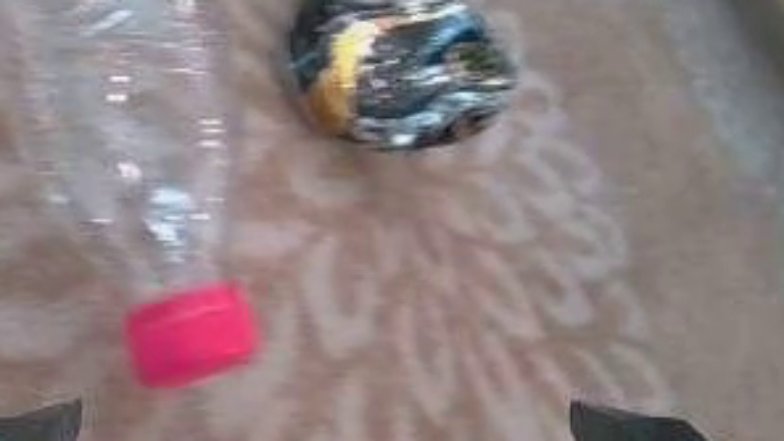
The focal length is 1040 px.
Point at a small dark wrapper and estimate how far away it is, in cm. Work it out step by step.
Position in the image: (394, 62)
Opposite edges: (294, 18), (497, 114)
Apparent span = √((497 − 294)² + (114 − 18)²) = 225 px
Actual span ≈ 8.7 cm
Depth = focal length × actual span / apparent span = 1040 × 8.7 / 225 = 40.2 cm
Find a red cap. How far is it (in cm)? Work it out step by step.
Position in the image: (191, 331)
Opposite edges: (180, 294), (204, 378)
Apparent span = √((204 − 180)² + (378 − 294)²) = 87 px
Actual span ≈ 2.1 cm
Depth = focal length × actual span / apparent span = 1040 × 2.1 / 87 = 25.1 cm
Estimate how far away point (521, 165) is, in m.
0.523
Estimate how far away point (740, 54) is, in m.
1.015
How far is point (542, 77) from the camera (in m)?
0.597
